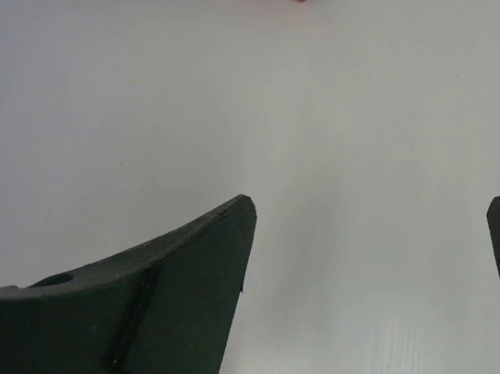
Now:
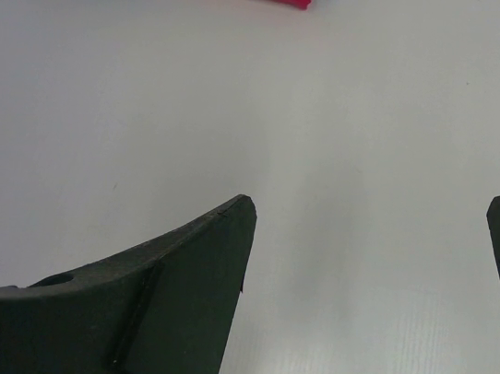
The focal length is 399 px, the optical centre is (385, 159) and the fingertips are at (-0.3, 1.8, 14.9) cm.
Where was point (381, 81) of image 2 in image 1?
[374, 73]
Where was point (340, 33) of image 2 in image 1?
[336, 25]
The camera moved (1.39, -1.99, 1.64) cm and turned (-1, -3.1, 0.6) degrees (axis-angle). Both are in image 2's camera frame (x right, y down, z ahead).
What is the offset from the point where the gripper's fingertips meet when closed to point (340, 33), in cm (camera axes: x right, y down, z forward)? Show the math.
In image 1: (336, 25)
Lens distortion: small
Without the rotation = (336, 25) rotated by (1, 3.1, -0.6) degrees = (356, 18)
Disparity in x = 356 − 340 = 16 px
Pixels from centre = 356 − 385 = -29 px
Depth = (focal length × move right − pixels from centre × move ahead) ÷ disparity = (399 × 1.39 − (-29) × 1.64) ÷ 16 = (554.61 − (-47.56)) ÷ 16 = 602.17 ÷ 16 = 37.6 cm
Right of the camera = (x − centre x) × depth ÷ focal length = (340 − 385) × 37.6 ÷ 399 = -4.2 cm
Down from the camera = (y − centre y) × depth ÷ focal length = (33 − 159) × 37.6 ÷ 399 = -11.9 cm
From the fingertips = (right, down, depth) − fingertips = (-4.2, -11.9, 37.6) − (-0.3, 1.8, 14.9) = (-3.9, -13.7, 22.7) cm
Would closing now pinch that exact spot? no
